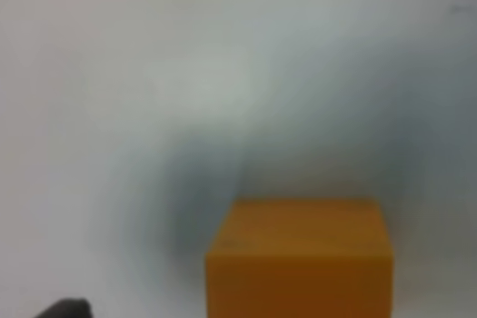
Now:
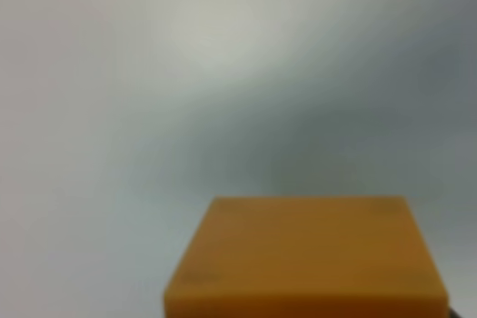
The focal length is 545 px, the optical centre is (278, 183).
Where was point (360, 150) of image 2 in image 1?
[172, 255]
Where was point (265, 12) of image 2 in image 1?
[78, 121]
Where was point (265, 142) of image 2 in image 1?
[80, 243]
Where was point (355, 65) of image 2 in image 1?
[165, 176]
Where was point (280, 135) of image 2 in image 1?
[95, 237]
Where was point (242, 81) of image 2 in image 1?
[57, 183]
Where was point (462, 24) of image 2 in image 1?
[260, 146]
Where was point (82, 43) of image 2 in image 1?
out of view
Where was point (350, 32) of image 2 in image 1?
[159, 145]
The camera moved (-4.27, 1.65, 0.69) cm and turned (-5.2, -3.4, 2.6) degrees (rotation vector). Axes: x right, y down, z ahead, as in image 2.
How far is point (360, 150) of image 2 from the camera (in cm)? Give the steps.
In image 1: (172, 255)
Lens distortion: small
Corrected for the turn = (172, 255) rotated by (5.2, 3.4, -2.6) degrees = (208, 209)
Parallax in x = 208 − 360 = -152 px
Pixels from centre = 208 − 278 = -70 px
Depth = (focal length × move right − pixels from centre × move ahead) / parallax = (545 × (-4.27) − (-70) × 0.69) / (-152) = (-2327.15 − (-48.3)) / (-152) = -2278.85 / (-152) = 15.0 cm
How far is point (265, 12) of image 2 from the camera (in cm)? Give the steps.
In image 1: (78, 121)
Lens distortion: small
Corrected for the turn = (78, 121) rotated by (5.2, 3.4, -2.6) degrees = (108, 80)
Parallax in x = 108 − 265 = -157 px
Pixels from centre = 108 − 278 = -170 px
Depth = (focal length × move right − pixels from centre × move ahead) / parallax = (545 × (-4.27) − (-170) × 0.69) / (-157) = (-2327.15 − (-117.3)) / (-157) = -2209.85 / (-157) = 14.1 cm
